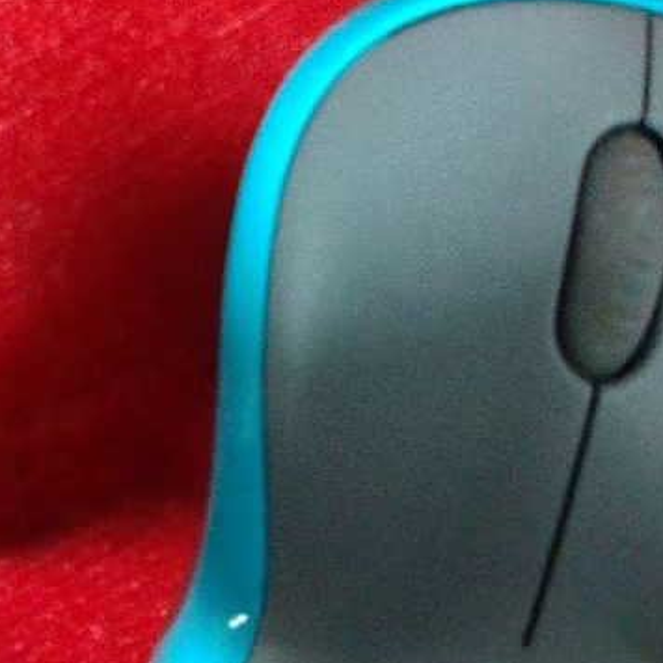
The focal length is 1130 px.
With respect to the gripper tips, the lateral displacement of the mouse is 2 centimeters to the right.
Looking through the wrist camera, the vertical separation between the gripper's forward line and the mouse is 4 centimeters up.
